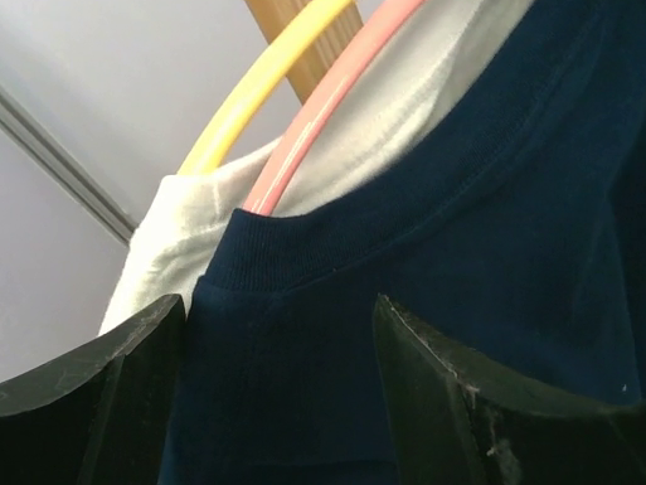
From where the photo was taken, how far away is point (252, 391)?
144 mm

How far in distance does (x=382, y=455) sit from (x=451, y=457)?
9.8cm

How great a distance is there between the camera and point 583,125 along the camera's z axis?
0.184 meters

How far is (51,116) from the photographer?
601mm

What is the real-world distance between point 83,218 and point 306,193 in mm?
667

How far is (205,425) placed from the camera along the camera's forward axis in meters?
0.140

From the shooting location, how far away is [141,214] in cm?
74.6

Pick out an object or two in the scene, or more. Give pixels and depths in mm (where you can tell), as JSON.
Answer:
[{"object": "navy fabric", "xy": [494, 193], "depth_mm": 171}, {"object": "pink hanger", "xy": [330, 105]}, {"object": "yellow hanger", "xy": [292, 61]}]

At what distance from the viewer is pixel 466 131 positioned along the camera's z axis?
159 mm

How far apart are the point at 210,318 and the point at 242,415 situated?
0.104 ft

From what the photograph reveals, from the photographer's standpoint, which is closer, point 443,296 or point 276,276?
point 276,276

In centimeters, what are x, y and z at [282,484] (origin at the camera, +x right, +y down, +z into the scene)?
(-1.3, 7.8, 15.8)

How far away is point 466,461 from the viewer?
0.077 m

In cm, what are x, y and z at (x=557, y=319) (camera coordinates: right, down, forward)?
(9.7, 3.2, 21.3)

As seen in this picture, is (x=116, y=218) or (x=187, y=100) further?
(x=116, y=218)

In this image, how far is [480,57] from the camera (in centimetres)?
16.9

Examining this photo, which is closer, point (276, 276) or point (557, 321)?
point (276, 276)

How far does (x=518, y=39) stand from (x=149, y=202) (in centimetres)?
63.6
